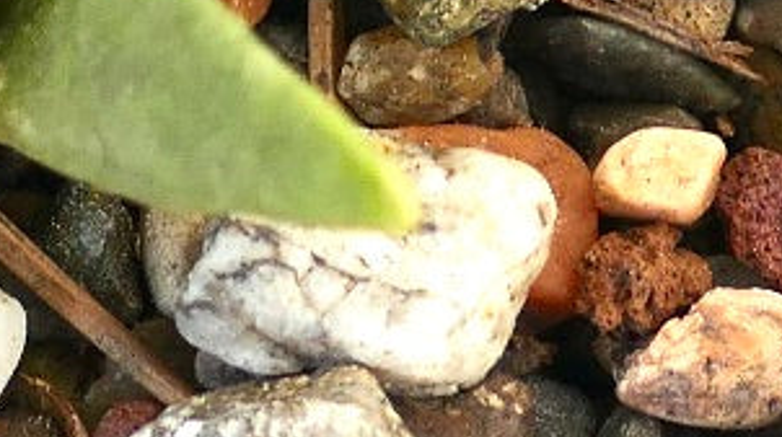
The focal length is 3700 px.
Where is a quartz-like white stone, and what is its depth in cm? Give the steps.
Pixel: (379, 280)
Edges: (179, 329), (550, 236)
Apparent span = √((550 - 179)² + (329 - 236)²) = 382 px
Physical span ≈ 1.4 cm
Depth = focal length · physical span / apparent span = 3700 · 1.4 / 382 = 13.6 cm
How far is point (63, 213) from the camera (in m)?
0.139
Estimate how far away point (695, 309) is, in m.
0.134
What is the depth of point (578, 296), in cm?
13.8
